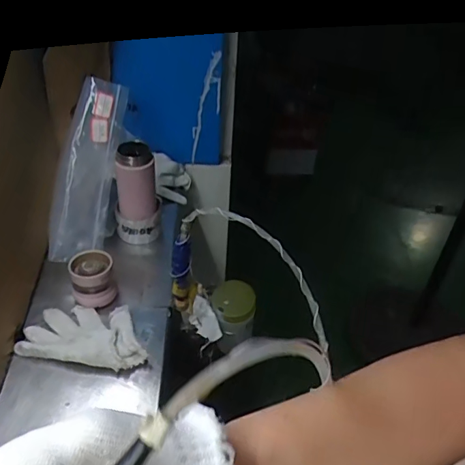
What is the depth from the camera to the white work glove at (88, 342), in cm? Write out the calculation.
Edges: (13, 350), (146, 350)
Real size parallel to the image plane: about 19.4 cm
Size in pixels = 146 - 13 = 133 px
Focal length: about 480 px
Depth = focal length * real size / size in pixels = 480 * 19.4 / 133 = 70.0 cm
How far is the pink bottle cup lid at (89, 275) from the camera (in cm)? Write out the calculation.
Edges: (93, 249), (93, 308)
Real size parallel to the image plane: about 9.3 cm
Size in pixels = 308 - 249 = 59 px
Depth = focal length * real size / size in pixels = 480 * 9.3 / 59 = 75.7 cm
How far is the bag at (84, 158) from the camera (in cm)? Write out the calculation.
Edges: (100, 79), (65, 262)
Real size parallel to the image plane: about 30.7 cm
Size in pixels = sqrt((100 - 65)^2 + (262 - 79)^2) = 186 px
Depth = focal length * real size / size in pixels = 480 * 30.7 / 186 = 79.2 cm
